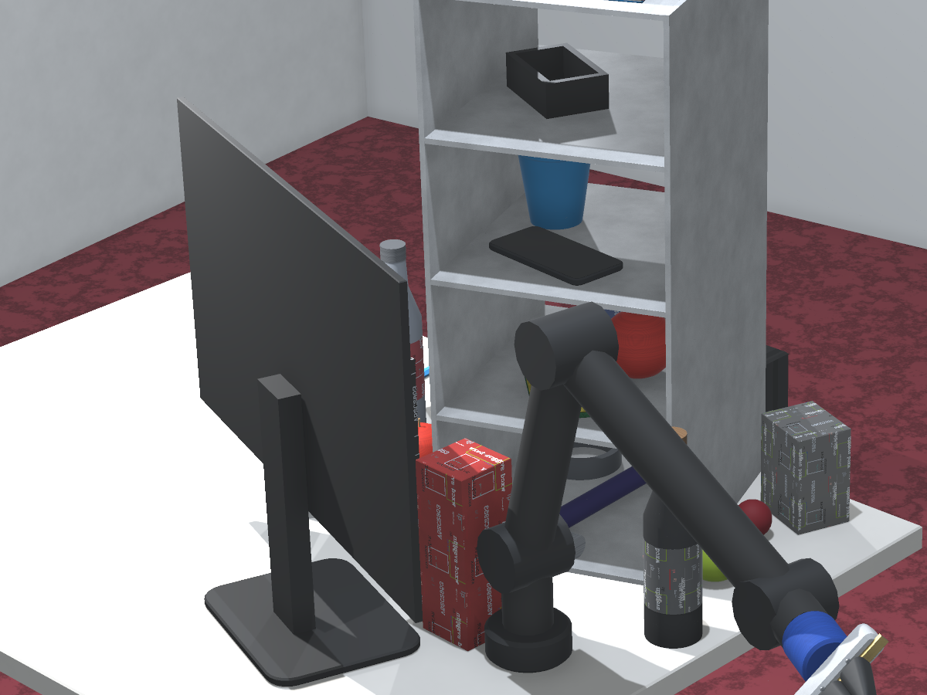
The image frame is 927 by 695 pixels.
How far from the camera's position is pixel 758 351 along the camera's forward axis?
11.010 ft

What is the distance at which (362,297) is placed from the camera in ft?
9.172

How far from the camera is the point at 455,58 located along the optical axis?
3133mm

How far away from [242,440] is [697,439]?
1.590 feet

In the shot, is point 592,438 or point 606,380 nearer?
point 606,380

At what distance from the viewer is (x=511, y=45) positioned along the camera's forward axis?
3.272m

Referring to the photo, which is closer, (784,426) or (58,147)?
(784,426)

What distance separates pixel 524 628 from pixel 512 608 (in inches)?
0.97

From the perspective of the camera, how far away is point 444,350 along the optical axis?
10.546 feet

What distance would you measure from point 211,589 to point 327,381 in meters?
0.377

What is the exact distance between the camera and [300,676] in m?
3.032

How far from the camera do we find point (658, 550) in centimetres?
303.4

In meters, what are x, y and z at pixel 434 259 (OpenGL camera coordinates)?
(-0.030, 0.092, -3.155)

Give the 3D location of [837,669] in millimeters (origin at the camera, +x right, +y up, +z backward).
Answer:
(333, -287, -2673)

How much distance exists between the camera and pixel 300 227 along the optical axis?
2909mm

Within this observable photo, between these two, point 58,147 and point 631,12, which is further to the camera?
point 58,147

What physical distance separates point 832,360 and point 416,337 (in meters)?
2.452

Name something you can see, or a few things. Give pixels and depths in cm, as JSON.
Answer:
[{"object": "box", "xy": [451, 533], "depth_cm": 304.2}, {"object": "phone", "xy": [556, 255], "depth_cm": 317.7}]
